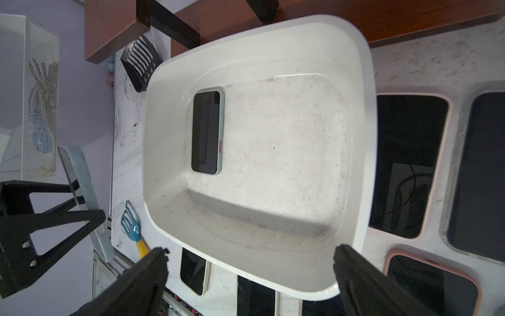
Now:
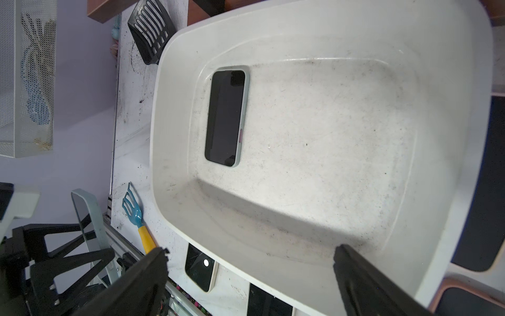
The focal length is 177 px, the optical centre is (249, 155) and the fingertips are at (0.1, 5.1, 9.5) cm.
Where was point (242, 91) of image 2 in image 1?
[218, 108]
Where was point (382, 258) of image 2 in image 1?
[338, 238]
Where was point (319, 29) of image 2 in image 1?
[270, 55]
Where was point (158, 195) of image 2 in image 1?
[151, 206]
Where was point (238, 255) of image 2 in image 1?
[223, 251]
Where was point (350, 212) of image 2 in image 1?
[313, 202]
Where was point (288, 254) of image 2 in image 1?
[265, 245]
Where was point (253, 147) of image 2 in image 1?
[232, 155]
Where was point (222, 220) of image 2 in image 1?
[209, 223]
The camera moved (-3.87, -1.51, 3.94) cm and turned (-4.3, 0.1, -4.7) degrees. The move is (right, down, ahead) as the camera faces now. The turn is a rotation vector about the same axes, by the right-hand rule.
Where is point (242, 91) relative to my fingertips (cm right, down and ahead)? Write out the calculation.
Same point in image 1: (218, 108)
Lens distortion: small
With the camera's turn undone = (218, 108) rotated by (4.3, -0.1, 4.7) degrees = (222, 91)
Disparity in x = 222 − 242 = -20 px
Pixels from centre = 222 − 249 = -27 px
Depth = (focal length × move right − pixels from centre × move ahead) / disparity = (177 × (-3.87) − (-27) × 3.94) / (-20) = (-684.99 − (-106.38)) / (-20) = -578.61 / (-20) = 28.9 cm
Right of the camera ≈ -1.1 cm
Down from the camera ≈ -9.8 cm
Offset = (right, down, depth) − fingertips = (-1.1, -9.8, 28.9) − (0.1, 5.1, 9.5) = (-1.2, -14.9, 19.4) cm
If I closed now, would that point be between the fingertips? no
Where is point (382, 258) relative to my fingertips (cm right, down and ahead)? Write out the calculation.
Same point in image 1: (338, 238)
Lens distortion: small
With the camera's turn undone = (338, 238) rotated by (4.3, -0.1, 4.7) degrees = (328, 229)
Disparity in x = 328 − 382 = -54 px
Pixels from centre = 328 − 249 = 79 px
Depth = (focal length × move right − pixels from centre × move ahead) / disparity = (177 × (-3.87) − 79 × 3.94) / (-54) = (-684.99 − 311.26) / (-54) = -996.25 / (-54) = 18.4 cm
Right of the camera ≈ 13.9 cm
Down from the camera ≈ 10.0 cm
Offset = (right, down, depth) − fingertips = (13.9, 10.0, 18.4) − (0.1, 5.1, 9.5) = (13.8, 4.9, 8.9) cm
If I closed now, would that point be between the fingertips? no
